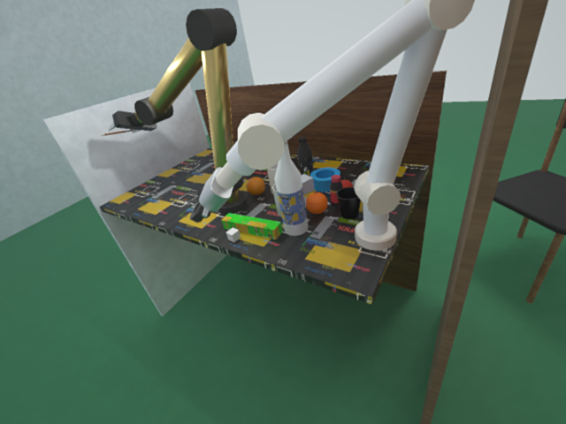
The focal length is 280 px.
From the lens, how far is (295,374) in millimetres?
1287

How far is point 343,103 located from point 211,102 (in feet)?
2.066

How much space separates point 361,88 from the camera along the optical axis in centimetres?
114.6

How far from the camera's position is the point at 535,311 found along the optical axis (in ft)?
4.456

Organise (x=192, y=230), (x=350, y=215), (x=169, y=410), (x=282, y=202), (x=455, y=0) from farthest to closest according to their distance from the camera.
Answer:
1. (x=169, y=410)
2. (x=192, y=230)
3. (x=350, y=215)
4. (x=282, y=202)
5. (x=455, y=0)

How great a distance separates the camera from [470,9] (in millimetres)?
498

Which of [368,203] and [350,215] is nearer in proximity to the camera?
[368,203]

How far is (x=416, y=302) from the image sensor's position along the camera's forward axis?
150.3 cm

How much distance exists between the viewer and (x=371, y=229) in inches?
29.69

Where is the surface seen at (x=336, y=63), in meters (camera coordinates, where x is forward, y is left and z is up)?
(0.512, -0.097, 0.270)

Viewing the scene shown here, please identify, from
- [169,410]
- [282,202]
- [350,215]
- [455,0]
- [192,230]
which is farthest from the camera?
[169,410]

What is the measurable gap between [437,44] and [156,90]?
0.819m

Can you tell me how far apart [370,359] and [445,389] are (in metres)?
0.303

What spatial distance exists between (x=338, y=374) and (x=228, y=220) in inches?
34.61

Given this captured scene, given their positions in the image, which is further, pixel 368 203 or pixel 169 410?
pixel 169 410

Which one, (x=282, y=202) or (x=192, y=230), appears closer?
(x=282, y=202)

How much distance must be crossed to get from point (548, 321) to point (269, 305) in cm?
135.6

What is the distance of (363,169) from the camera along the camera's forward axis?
1.184 m

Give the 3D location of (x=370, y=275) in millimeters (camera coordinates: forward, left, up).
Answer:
(695, -215, -156)

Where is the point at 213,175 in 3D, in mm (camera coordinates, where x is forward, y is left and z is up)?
(622, 153, 81)

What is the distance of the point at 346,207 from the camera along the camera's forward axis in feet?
2.857

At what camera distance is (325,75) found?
51.0cm

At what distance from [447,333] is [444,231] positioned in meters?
1.569
